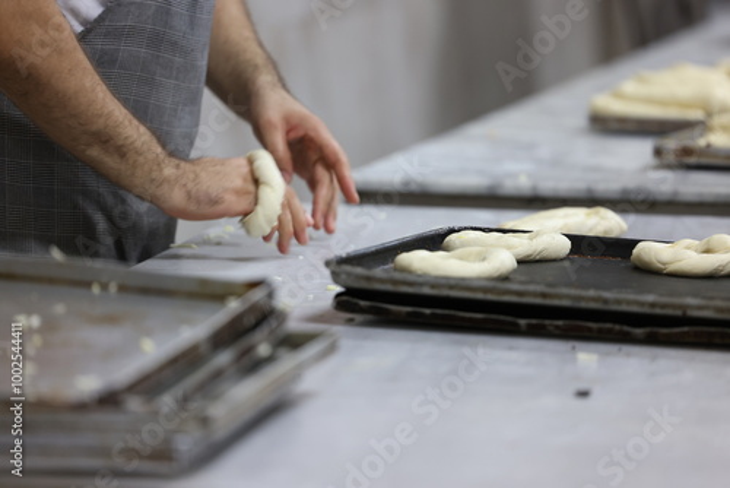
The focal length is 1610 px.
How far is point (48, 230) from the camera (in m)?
1.947
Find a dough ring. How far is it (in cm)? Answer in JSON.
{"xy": [514, 244], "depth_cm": 165.7}
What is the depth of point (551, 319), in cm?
156.8
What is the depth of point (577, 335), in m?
1.560
